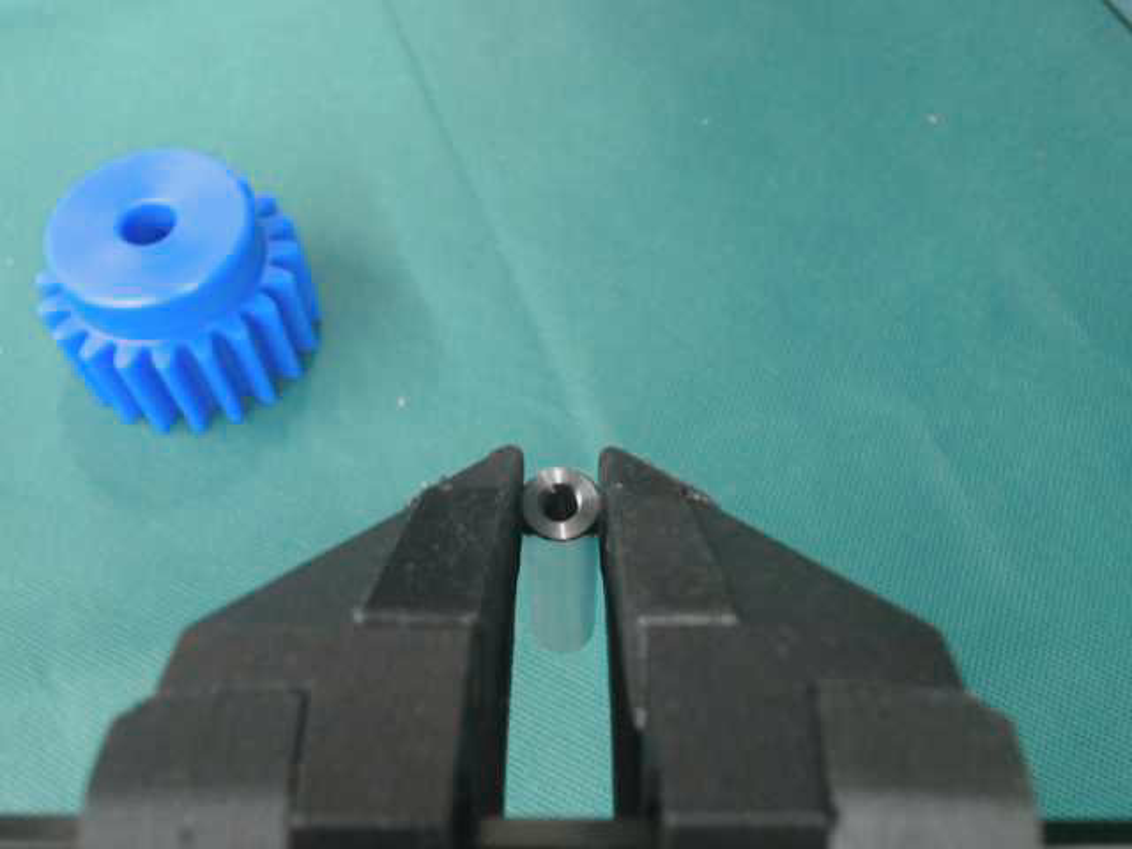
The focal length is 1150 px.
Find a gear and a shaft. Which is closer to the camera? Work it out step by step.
Gear: pixel (179, 292), depth ≈ 26.2 cm
Shaft: pixel (563, 501), depth ≈ 14.6 cm
Comparison: 14.6 < 26.2
Closer: shaft
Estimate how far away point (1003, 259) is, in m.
0.32
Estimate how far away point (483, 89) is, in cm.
35.7
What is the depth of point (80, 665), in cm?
26.2
